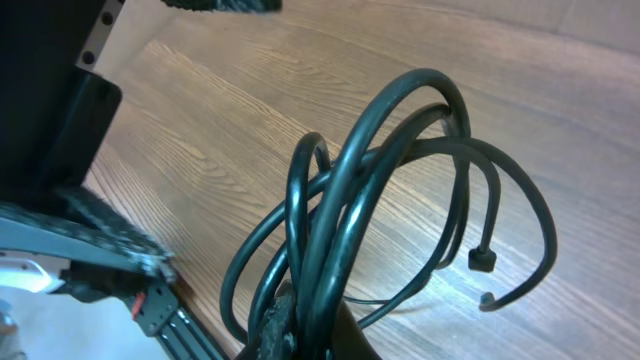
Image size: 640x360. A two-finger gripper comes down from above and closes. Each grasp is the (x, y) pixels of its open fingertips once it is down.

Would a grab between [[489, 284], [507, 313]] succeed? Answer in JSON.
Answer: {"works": true}

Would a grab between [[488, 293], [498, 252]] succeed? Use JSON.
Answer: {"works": false, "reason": "misses"}

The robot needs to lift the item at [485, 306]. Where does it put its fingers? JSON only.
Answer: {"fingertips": [[505, 282], [529, 304]]}

